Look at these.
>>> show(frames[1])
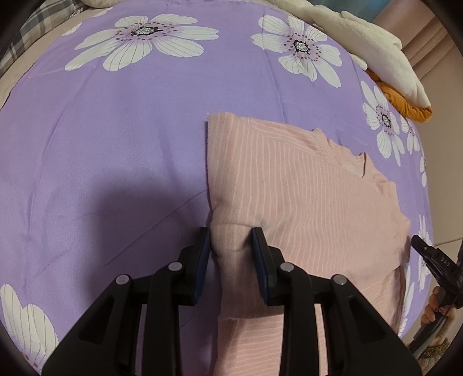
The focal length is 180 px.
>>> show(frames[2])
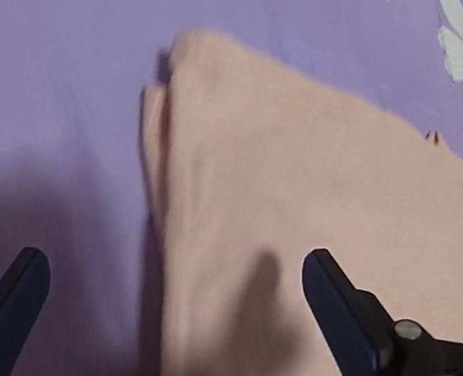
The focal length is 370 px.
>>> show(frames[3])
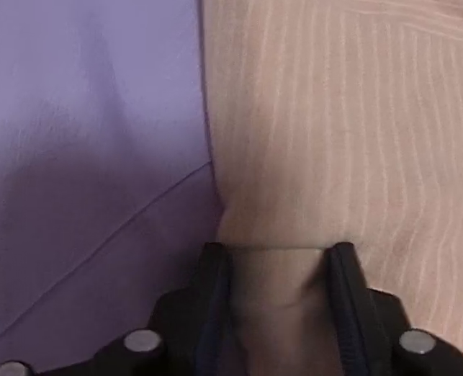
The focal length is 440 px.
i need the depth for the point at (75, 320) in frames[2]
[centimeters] 12.3 centimeters
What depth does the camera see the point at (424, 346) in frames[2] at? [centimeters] 7.4 centimeters
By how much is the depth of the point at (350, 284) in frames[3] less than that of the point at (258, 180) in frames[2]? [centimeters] 8.2 centimeters
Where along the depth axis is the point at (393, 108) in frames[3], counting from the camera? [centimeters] 13.3 centimeters
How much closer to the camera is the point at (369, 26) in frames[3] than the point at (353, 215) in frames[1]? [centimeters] 2.7 centimeters
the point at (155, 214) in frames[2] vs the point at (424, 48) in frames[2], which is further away The point at (424, 48) in frames[2]
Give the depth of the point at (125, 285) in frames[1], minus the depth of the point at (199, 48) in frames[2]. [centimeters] -11.7 centimeters
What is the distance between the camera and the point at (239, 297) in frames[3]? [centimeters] 11.2 centimeters
